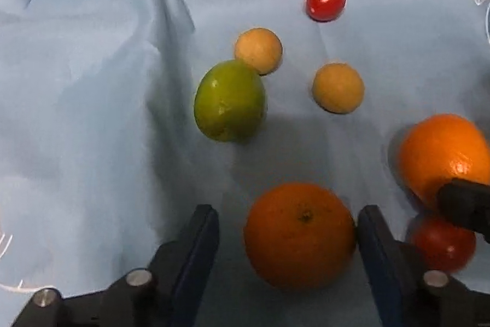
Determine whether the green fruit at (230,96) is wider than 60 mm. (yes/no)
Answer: No
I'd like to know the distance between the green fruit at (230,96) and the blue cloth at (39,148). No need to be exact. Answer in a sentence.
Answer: In the real scene, the green fruit at (230,96) and the blue cloth at (39,148) are separated by 110 mm, point to point.
